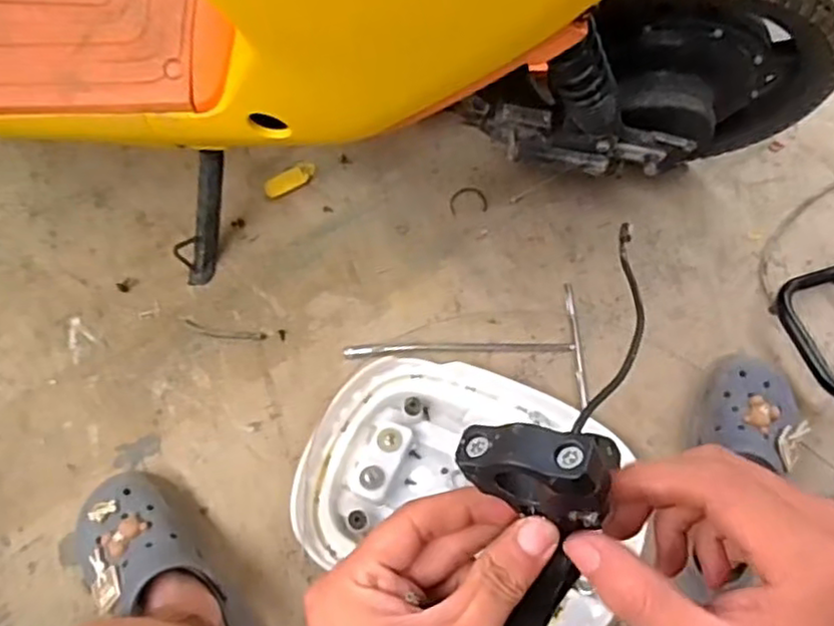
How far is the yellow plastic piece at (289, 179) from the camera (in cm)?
91.7
